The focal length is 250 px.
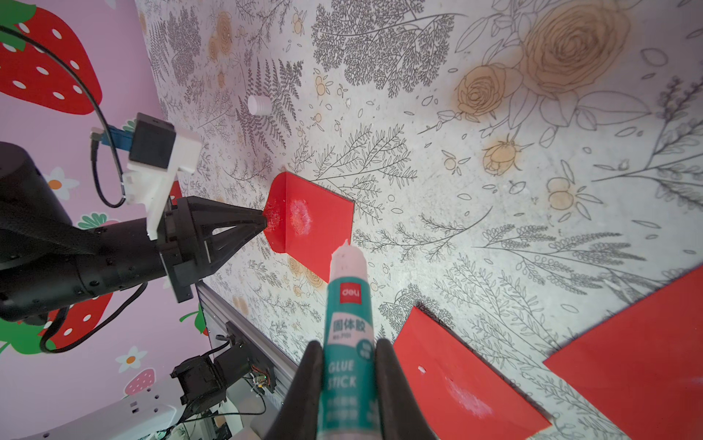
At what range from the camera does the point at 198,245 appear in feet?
0.767

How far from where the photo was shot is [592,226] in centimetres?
13.3

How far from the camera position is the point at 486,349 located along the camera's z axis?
0.190 metres

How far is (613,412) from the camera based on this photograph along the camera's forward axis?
145 millimetres

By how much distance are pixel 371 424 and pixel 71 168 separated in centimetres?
78.2

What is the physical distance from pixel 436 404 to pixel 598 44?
27.4 centimetres

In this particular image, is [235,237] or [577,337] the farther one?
[235,237]

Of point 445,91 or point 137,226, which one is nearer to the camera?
point 445,91

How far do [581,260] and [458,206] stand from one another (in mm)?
72

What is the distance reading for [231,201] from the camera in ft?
1.445

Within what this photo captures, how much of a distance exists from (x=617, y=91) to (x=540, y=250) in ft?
0.272

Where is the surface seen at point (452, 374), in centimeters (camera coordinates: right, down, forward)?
(9.2, 12.9, 21.5)

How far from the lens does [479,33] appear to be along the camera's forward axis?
0.479 feet

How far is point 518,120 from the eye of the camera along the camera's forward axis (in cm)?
14.4

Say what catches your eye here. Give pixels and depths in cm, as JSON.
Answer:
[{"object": "glue stick", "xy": [348, 323], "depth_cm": 8.9}]

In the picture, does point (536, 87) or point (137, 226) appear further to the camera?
point (137, 226)

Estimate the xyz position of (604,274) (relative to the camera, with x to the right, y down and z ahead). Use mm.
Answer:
(141, 30, 135)

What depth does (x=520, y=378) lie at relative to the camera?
0.584 feet
